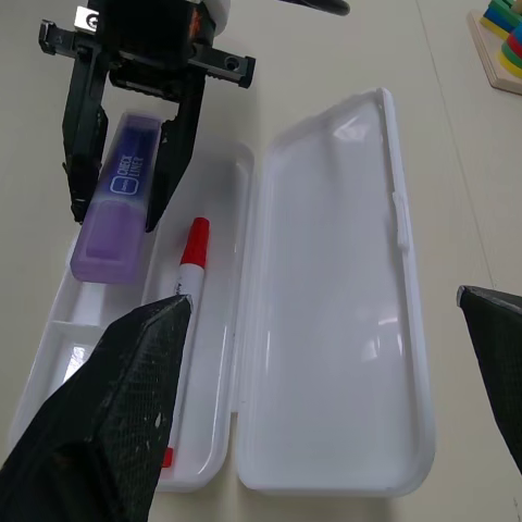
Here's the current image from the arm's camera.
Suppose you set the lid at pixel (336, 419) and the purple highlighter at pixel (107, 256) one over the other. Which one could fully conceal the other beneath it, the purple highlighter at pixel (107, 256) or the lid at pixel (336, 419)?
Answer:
the lid
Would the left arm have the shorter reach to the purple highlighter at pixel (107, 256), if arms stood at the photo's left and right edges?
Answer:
yes
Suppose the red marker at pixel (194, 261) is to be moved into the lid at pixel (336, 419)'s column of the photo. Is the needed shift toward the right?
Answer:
yes
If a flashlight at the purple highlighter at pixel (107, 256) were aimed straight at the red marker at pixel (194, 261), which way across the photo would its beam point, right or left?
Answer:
right
